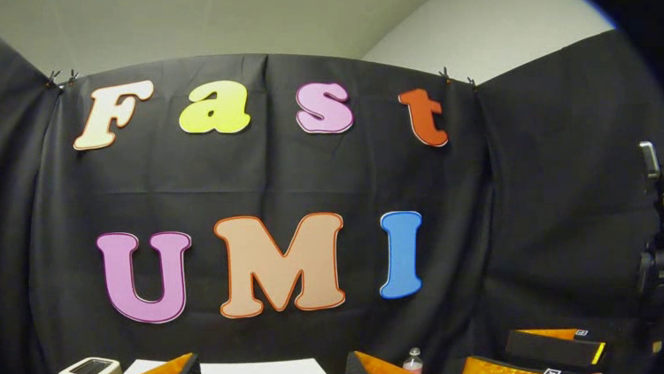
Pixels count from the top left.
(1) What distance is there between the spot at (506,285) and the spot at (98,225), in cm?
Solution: 131.2 cm
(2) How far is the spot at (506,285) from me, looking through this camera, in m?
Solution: 0.784 m
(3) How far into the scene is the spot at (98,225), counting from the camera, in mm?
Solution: 595 mm
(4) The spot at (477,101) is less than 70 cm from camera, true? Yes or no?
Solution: no
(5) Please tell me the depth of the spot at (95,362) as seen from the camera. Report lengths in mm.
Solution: 390 mm
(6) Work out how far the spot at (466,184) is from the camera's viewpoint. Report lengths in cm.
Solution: 90.9 cm
